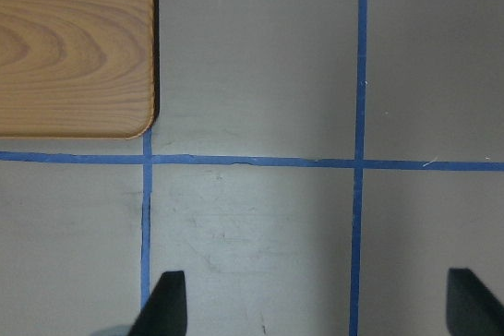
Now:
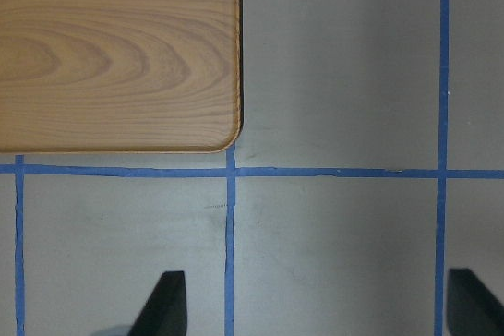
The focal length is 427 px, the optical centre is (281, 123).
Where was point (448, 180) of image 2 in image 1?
[365, 170]
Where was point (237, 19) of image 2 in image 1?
[151, 6]
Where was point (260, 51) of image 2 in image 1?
[177, 38]
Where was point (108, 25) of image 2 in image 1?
[26, 11]
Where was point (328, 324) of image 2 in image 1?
[243, 312]
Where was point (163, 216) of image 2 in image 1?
[80, 202]
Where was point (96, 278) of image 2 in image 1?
[15, 262]
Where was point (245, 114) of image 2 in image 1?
[161, 101]
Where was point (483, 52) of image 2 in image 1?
[402, 41]
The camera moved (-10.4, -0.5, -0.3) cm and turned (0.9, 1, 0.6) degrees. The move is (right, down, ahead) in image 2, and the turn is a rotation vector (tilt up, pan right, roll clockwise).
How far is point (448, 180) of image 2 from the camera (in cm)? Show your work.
Same point in image 1: (365, 170)
Lens distortion: small
With the camera's turn undone = (365, 170) rotated by (-0.9, -1, -0.6) degrees = (358, 176)
Disparity in x = 358 − 448 = -90 px
Pixels from centre = 358 − 281 = 77 px
Depth = (focal length × move right − pixels from centre × move ahead) / disparity = (427 × (-10.4) − 77 × (-0.3)) / (-90) = (-4440.8 − (-23.1)) / (-90) = -4417.7 / (-90) = 49.1 cm
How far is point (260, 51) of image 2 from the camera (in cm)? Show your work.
Same point in image 1: (177, 38)
Lens distortion: small
With the camera's turn undone = (177, 38) rotated by (-0.9, -1, -0.6) degrees = (169, 46)
Disparity in x = 169 − 260 = -91 px
Pixels from centre = 169 − 281 = -112 px
Depth = (focal length × move right − pixels from centre × move ahead) / disparity = (427 × (-10.4) − (-112) × (-0.3)) / (-91) = (-4440.8 − 33.6) / (-91) = -4474.4 / (-91) = 49.2 cm
